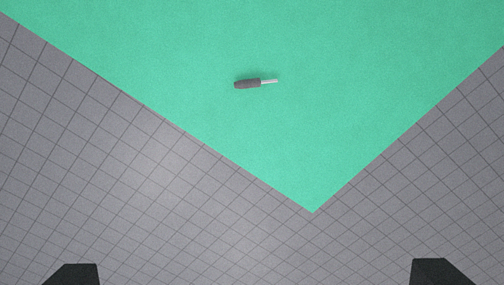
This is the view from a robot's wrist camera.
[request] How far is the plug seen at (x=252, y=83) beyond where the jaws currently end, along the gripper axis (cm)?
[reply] ~21.7 cm
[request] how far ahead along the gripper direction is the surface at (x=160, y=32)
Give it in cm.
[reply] ~21.3 cm
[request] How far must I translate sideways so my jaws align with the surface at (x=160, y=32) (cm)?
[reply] 8.8 cm to the left
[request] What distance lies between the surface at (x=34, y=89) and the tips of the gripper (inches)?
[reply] ~12.7 in
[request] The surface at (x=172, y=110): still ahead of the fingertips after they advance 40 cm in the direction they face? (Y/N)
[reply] N
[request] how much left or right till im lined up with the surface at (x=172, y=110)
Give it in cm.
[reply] 8.7 cm to the left
